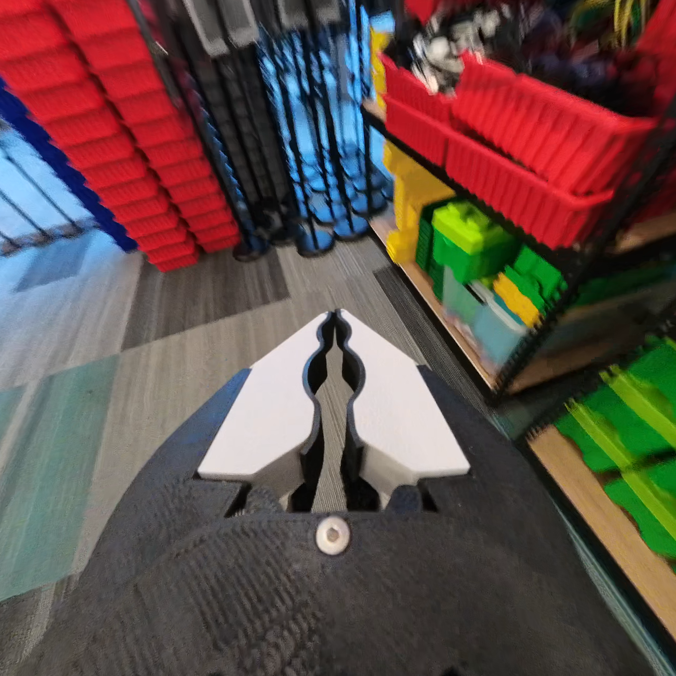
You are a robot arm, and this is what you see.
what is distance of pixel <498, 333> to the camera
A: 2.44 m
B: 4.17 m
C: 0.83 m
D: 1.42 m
C
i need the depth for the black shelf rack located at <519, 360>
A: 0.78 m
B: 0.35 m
A
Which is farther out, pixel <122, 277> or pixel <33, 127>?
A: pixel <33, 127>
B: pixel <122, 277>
B
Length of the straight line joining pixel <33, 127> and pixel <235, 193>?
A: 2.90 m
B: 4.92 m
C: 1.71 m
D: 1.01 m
D
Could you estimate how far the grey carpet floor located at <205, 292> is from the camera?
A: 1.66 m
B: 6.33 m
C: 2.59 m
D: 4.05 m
A
